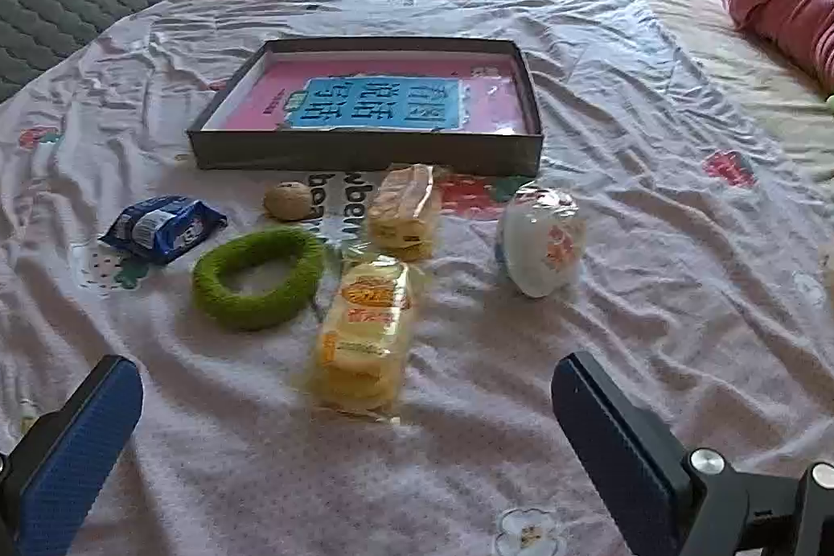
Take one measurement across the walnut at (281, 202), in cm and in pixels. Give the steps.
Physical size ≈ 3.6 cm
Edges: (263, 202), (312, 202)
Apparent size = 312 - 263 = 49 px
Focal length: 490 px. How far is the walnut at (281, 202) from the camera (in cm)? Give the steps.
Distance from the camera = focal length * physical size / apparent size = 490 * 3.6 / 49 = 36.0 cm
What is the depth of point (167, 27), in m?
0.765
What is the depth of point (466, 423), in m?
0.203
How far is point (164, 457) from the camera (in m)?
0.194
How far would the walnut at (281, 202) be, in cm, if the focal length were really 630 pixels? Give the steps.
Distance from the camera = focal length * physical size / apparent size = 630 * 3.6 / 49 = 46.3 cm
